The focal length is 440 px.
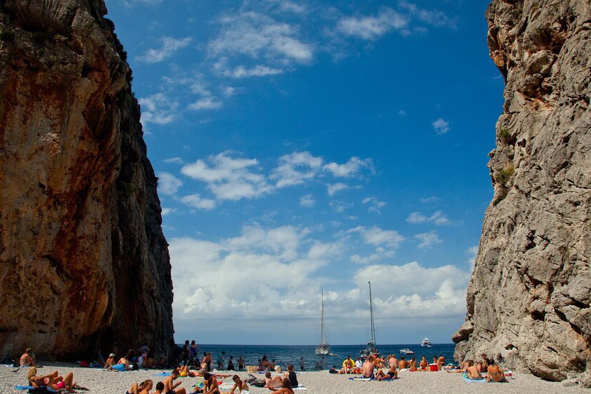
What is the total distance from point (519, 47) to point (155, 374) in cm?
3171

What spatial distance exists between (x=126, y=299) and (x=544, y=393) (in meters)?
29.6

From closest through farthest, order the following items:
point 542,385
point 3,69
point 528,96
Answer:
point 542,385 < point 3,69 < point 528,96

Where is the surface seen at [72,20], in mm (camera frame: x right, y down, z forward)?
(-13166, -10458, 26188)

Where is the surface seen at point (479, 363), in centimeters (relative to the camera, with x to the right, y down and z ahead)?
(1025, 921, 2442)

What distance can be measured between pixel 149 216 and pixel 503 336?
117 feet

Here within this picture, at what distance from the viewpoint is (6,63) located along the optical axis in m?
23.9

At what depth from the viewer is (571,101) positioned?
76.4ft

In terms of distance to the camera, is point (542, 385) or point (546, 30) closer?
point (542, 385)

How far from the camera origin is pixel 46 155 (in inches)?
955

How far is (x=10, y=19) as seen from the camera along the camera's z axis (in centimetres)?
2524

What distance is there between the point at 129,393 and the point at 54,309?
45.1ft

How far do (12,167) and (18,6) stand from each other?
9.69 meters

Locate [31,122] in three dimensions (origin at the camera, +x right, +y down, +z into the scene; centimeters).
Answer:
(-1430, -405, 2418)

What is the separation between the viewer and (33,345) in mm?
23410

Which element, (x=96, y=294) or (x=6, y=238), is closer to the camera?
(x=6, y=238)

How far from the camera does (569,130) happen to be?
74.5 ft

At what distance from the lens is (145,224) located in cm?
4282

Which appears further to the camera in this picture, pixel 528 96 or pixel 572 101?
pixel 528 96

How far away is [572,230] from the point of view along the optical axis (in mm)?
21281

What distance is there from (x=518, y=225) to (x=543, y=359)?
29.3ft

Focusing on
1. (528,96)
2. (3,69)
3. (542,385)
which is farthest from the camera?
(528,96)

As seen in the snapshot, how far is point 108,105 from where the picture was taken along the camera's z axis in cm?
2877
